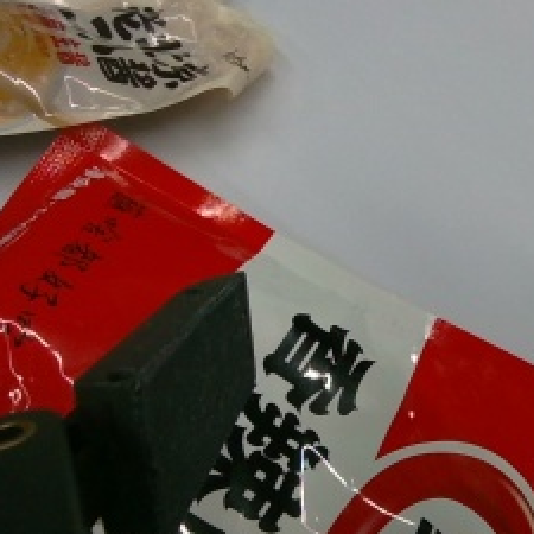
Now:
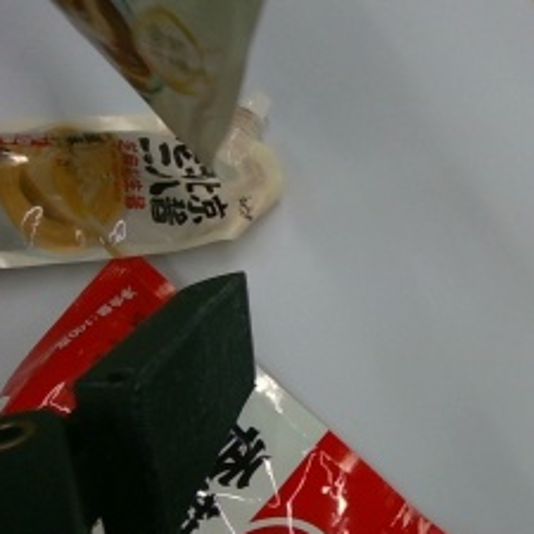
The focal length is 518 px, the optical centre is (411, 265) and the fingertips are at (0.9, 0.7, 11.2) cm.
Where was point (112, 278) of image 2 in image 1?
[64, 160]
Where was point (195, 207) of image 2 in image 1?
[164, 72]
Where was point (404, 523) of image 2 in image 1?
out of view
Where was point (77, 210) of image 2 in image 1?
out of view
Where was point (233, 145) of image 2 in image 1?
[193, 5]
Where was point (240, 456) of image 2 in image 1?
[332, 367]
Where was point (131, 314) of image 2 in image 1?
[107, 196]
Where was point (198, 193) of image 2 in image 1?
[163, 59]
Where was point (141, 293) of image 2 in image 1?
[114, 170]
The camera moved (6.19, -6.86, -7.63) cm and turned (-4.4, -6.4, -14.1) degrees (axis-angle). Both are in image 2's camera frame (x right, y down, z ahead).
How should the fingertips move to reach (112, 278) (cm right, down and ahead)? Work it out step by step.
Same point in image 1: (64, 160)
Lens distortion: small
Without the rotation = (64, 160) rotated by (4.4, 6.4, 14.1) degrees = (173, 54)
Shift in y = 54 - 278 = -224 px
Pixels from centre = 54 - 265 = -211 px
Depth = (focal length × move down - pixels from centre × move ahead) / shift = (518 × (-6.86) - (-211) × (-7.63)) / (-224) = (-3553.48 - 1609.93) / (-224) = -5163.41 / (-224) = 23.1 cm
Right of the camera = (x - centre x) × depth / focal length = (112 - 411) × 23.1 / 518 = -13.3 cm
Down from the camera = (y - centre y) × depth / focal length = (278 - 265) × 23.1 / 518 = 0.6 cm
From the fingertips = (right, down, depth) - fingertips = (-13.3, 0.6, 23.1) - (0.9, 0.7, 11.2) = (-14.2, -0.1, 11.9) cm
Between the fingers? no
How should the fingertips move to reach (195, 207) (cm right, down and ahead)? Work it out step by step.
Same point in image 1: (164, 72)
Lens distortion: small
Without the rotation = (164, 72) rotated by (4.4, 6.4, 14.1) degrees = (282, -13)
Shift in y = -13 - 207 = -220 px
Pixels from centre = -13 - 265 = -278 px
Depth = (focal length × move down - pixels from centre × move ahead) / shift = (518 × (-6.86) - (-278) × (-7.63)) / (-220) = (-3553.48 - 2121.14) / (-220) = -5674.62 / (-220) = 25.8 cm
Right of the camera = (x - centre x) × depth / focal length = (195 - 411) × 25.8 / 518 = -10.8 cm
Down from the camera = (y - centre y) × depth / focal length = (207 - 265) × 25.8 / 518 = -2.9 cm
From the fingertips = (right, down, depth) - fingertips = (-10.8, -2.9, 25.8) - (0.9, 0.7, 11.2) = (-11.7, -3.6, 14.6) cm
Between the fingers? no
